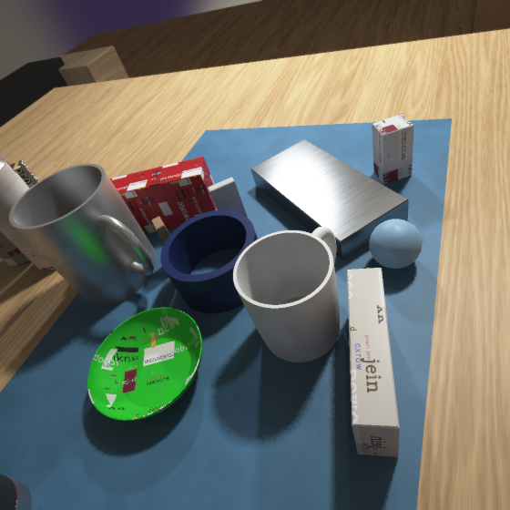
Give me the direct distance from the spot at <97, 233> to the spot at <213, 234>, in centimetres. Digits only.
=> 11.2
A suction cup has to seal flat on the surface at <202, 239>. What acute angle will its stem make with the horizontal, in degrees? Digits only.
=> 0
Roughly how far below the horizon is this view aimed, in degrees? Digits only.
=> 44
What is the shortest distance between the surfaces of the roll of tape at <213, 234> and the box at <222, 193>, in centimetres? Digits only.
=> 2.3
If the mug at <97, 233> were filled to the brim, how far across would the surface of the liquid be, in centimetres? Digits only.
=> 8.7
